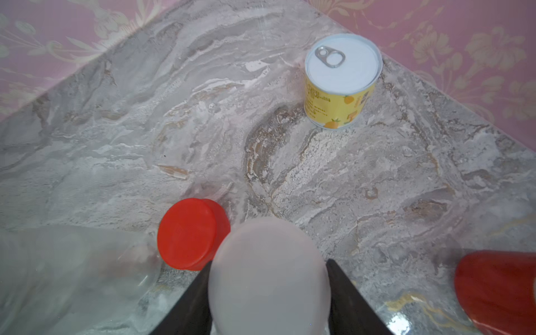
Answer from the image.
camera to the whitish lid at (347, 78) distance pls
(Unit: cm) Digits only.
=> 18.5
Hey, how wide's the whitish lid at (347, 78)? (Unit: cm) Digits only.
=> 7.5
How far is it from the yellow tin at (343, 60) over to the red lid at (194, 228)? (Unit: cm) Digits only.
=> 22.0
